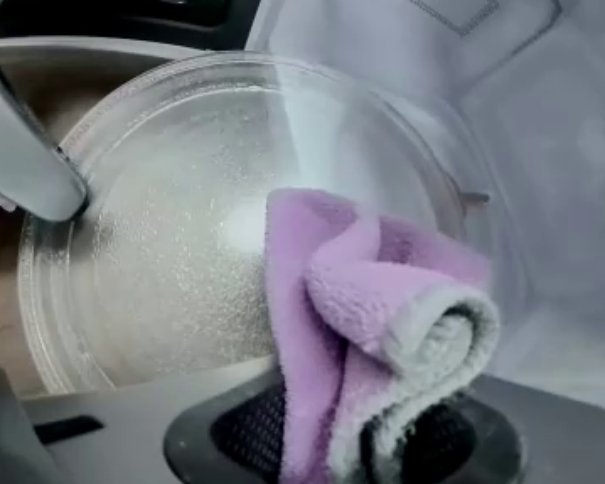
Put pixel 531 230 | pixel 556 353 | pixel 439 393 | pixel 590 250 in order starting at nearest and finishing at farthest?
pixel 439 393 < pixel 556 353 < pixel 590 250 < pixel 531 230

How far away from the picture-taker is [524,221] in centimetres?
22.9

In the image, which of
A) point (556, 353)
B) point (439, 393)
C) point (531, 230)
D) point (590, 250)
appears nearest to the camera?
point (439, 393)

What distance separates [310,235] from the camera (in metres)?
0.11

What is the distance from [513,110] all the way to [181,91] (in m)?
0.34

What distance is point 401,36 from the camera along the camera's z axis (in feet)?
0.62

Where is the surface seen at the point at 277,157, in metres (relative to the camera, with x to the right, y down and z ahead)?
(-0.016, -0.050, 0.151)

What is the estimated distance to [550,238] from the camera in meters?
0.20

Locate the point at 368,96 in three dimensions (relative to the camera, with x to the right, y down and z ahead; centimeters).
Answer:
(4.9, -11.5, 17.9)

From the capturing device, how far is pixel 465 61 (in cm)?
21.8

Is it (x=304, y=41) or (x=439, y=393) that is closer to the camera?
(x=439, y=393)

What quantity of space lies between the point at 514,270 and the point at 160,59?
398 mm

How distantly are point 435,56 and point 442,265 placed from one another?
26.1 cm

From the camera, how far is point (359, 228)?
100 mm

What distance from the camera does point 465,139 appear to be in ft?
0.83

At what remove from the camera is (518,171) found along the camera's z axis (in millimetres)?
228

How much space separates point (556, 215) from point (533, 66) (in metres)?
0.18

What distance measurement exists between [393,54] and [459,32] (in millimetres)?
86

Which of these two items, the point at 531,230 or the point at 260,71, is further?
the point at 531,230

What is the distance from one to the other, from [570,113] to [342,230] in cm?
29.0

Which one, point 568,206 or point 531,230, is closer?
point 568,206

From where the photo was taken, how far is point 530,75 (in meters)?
0.18

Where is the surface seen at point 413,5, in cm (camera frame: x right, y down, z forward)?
(9.1, -21.6, 16.4)
